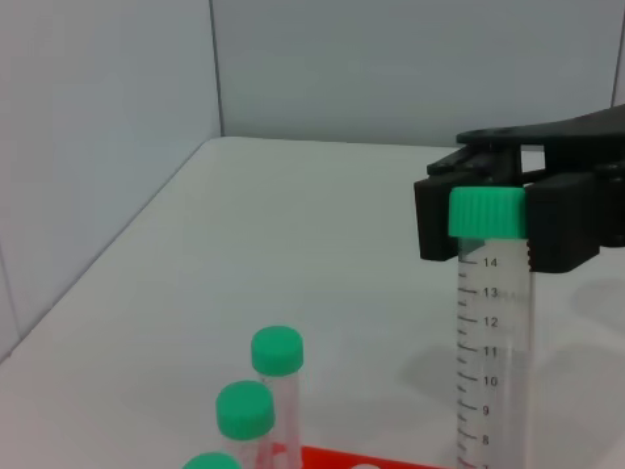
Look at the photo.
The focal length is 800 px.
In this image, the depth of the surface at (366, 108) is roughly 77.2 cm.
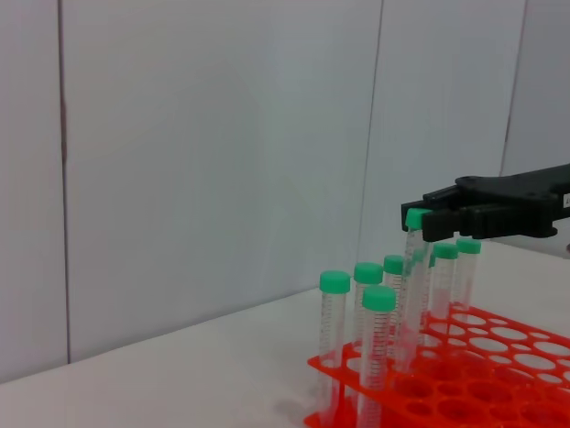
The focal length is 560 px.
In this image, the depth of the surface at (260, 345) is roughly 52.6 cm.
